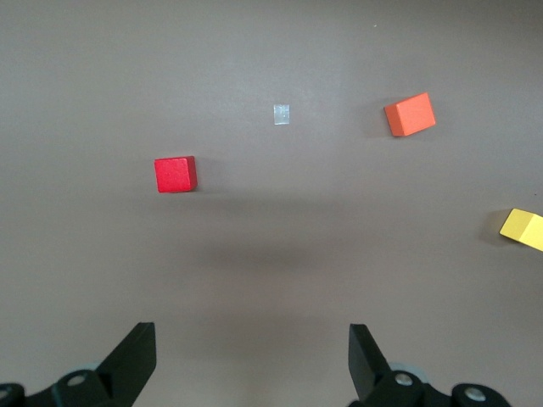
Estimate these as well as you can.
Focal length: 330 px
The spot at (137,129) to the spot at (369,240), how far?
(A) 66.3 centimetres (B) 42.3 centimetres (C) 27.0 centimetres (D) 17.2 centimetres
Answer: (B)
the spot at (30,306) further from lens than the spot at (105,381)
(A) Yes (B) No
Answer: (A)
How far away does the spot at (137,129) sit from the point where this was shot?
(A) 51.3 centimetres (B) 72.4 centimetres
Answer: (A)
Please report the distance between the lens and the spot at (369,240).
(A) 13.3 centimetres (B) 27.4 centimetres (C) 117.2 centimetres (D) 56.7 centimetres
Answer: (D)
Quick one: depth of the spot at (494,84)?
(A) 113.0 centimetres (B) 51.8 centimetres
Answer: (B)
I'd like the distance from the camera to the spot at (96,234).
(A) 25.8 centimetres (B) 5.7 centimetres (C) 12.2 centimetres (D) 54.7 centimetres
Answer: (D)
